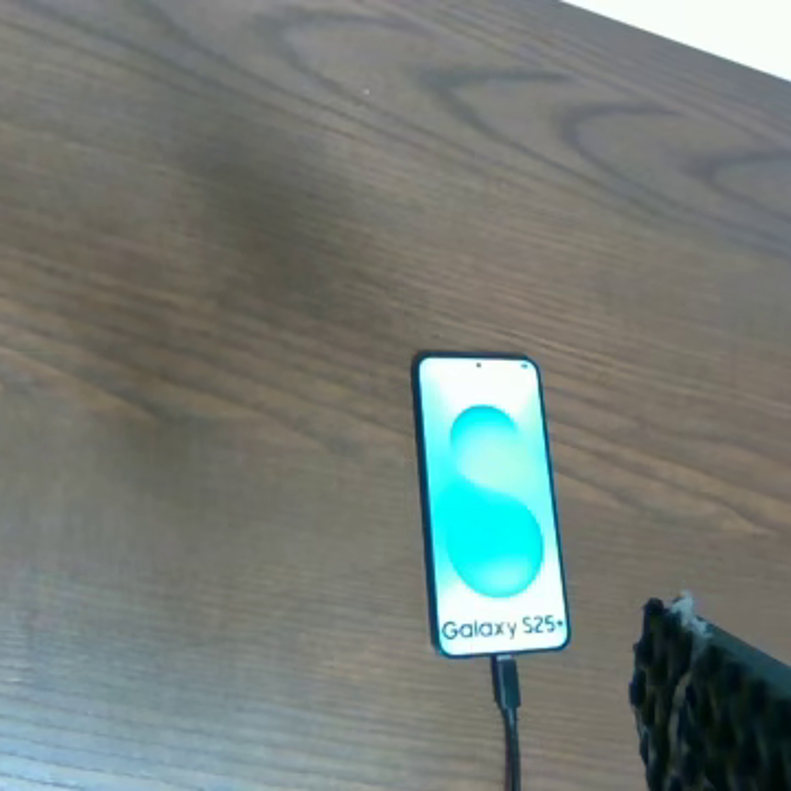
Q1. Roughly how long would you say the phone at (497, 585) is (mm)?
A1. Approximately 158 millimetres.

